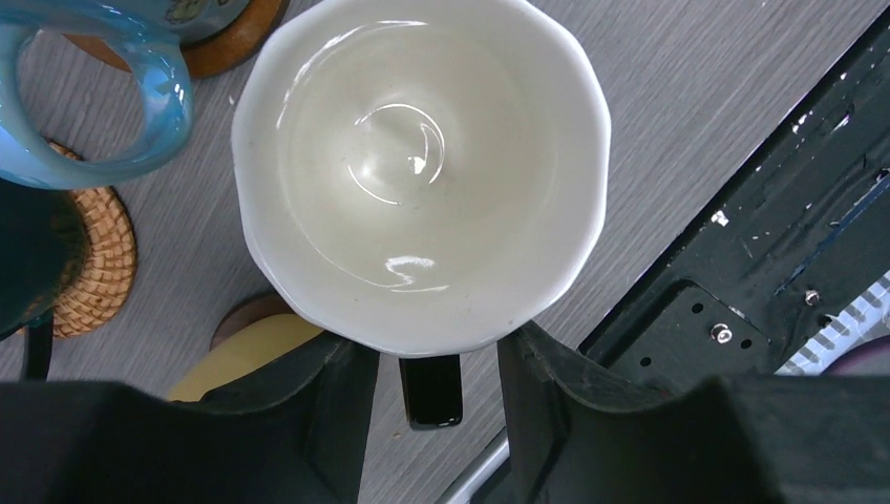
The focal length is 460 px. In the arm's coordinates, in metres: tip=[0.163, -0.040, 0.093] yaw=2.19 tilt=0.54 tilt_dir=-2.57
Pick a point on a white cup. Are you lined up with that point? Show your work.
White cup: pixel (421, 128)
Spot straight below the gripper: (435, 235)
Offset right in the picture ≈ -0.004 m
Offset up in the picture ≈ 0.058 m
Picture right, in the arm's axes = (cos(yaw), sin(yaw)) = (cos(2.19), sin(2.19)) = (-0.580, 0.814)
Picture up, in the arm's axes = (-sin(yaw), cos(yaw)) = (-0.814, -0.580)
Move = offset right × picture right + offset up × picture up = -0.004 × (-0.580, 0.814) + 0.058 × (-0.814, -0.580) = (-0.045, -0.037) m
New position = tip + move = (0.163, -0.040) + (-0.045, -0.037) = (0.118, -0.077) m
Length of the move = √((-0.045)² + (-0.037)²) = 0.058 m
Lined up (within 0.02 m)? 0.058 ≥ 0.02, so no
